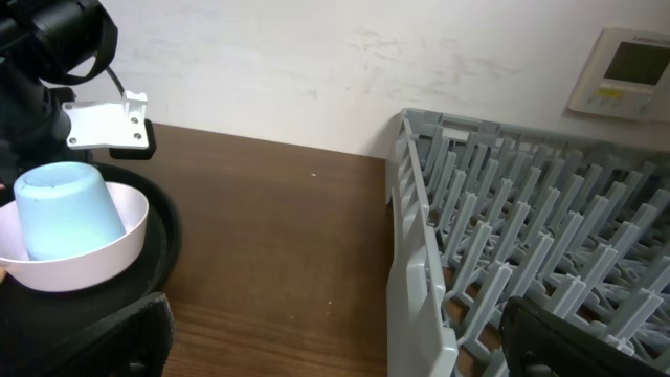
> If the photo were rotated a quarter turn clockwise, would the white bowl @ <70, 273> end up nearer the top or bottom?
Top.
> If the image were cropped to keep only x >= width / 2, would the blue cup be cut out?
Yes.
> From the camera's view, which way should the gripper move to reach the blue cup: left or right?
Left.
